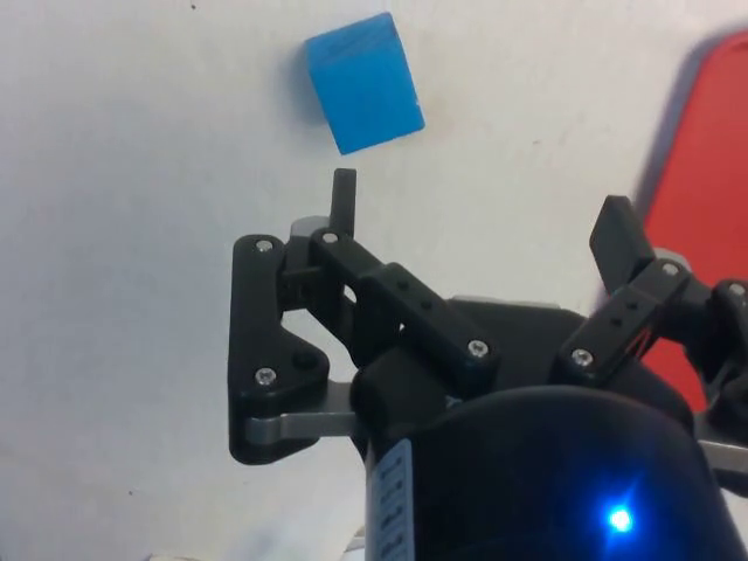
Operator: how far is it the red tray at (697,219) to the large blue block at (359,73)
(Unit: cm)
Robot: 26.2
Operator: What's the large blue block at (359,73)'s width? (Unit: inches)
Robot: 1.9
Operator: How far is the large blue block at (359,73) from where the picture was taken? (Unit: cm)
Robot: 36.0
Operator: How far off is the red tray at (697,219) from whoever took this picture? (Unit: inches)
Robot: 19.0
